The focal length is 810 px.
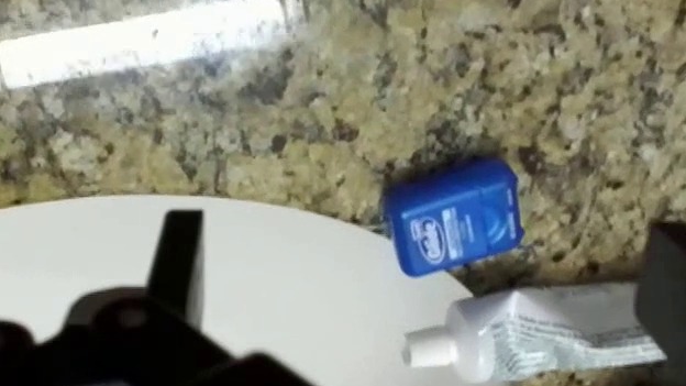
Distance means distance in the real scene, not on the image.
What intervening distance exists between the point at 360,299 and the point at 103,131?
14.5 centimetres

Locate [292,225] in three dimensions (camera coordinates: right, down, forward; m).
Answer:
(-0.021, 0.013, 0.332)

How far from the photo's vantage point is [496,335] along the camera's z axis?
1.142 ft

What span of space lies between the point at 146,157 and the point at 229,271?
2.73 inches

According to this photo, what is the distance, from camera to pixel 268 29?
0.919 feet

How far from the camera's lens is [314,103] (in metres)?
0.300

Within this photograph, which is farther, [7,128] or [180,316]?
[7,128]

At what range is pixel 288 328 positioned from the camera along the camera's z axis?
37.5 cm

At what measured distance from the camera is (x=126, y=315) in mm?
112

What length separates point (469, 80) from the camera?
1.016 feet

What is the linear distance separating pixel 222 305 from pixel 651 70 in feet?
0.662

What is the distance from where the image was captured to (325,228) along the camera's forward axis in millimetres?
337

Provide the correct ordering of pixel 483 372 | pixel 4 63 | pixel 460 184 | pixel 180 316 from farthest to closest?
pixel 483 372 > pixel 460 184 > pixel 4 63 > pixel 180 316

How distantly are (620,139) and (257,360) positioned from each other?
0.904ft

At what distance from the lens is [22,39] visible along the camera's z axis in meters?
0.263

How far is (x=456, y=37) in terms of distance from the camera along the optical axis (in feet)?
0.979

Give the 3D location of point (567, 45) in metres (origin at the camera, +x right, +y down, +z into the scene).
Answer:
(0.085, -0.056, 0.311)

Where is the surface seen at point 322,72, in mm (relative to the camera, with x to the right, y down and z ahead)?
(-8, -44, 294)

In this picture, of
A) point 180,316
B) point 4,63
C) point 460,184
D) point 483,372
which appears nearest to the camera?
point 180,316

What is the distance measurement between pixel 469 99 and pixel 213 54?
0.331ft

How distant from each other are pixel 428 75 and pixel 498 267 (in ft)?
0.346

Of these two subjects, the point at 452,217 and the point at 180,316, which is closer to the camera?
the point at 180,316

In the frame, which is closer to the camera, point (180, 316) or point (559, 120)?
point (180, 316)
